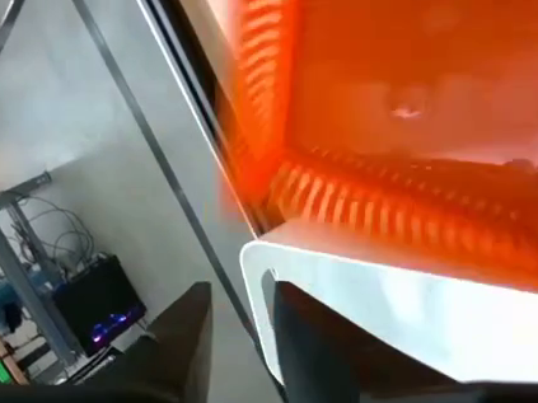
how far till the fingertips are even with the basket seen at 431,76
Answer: 0.136 metres.
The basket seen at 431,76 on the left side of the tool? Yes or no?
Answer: No.
